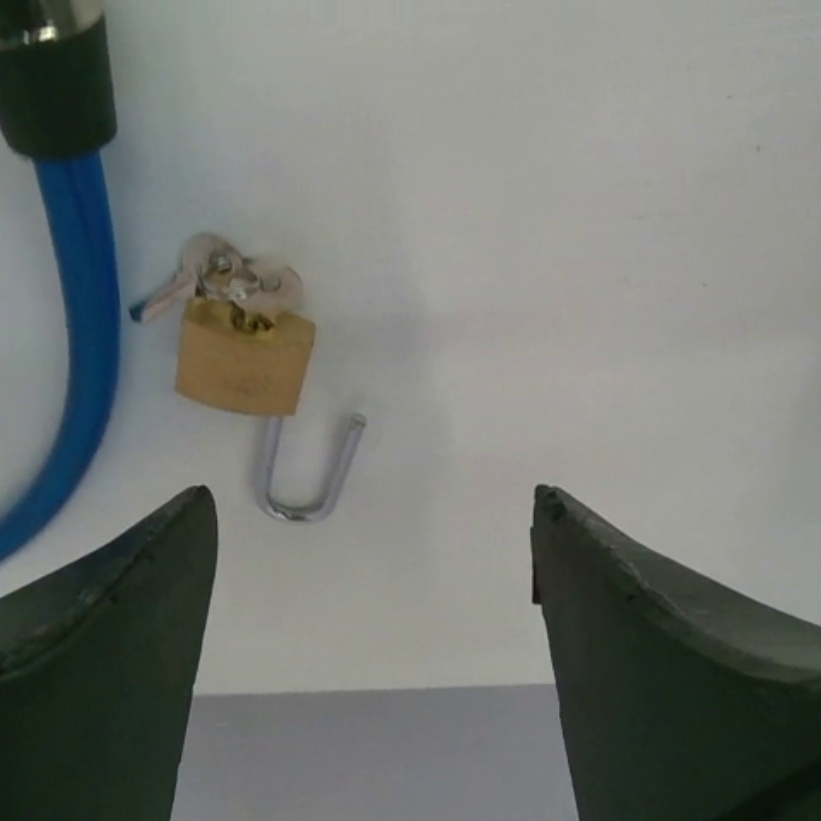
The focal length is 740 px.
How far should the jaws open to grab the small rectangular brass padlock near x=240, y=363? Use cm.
3.0 centimetres or so.

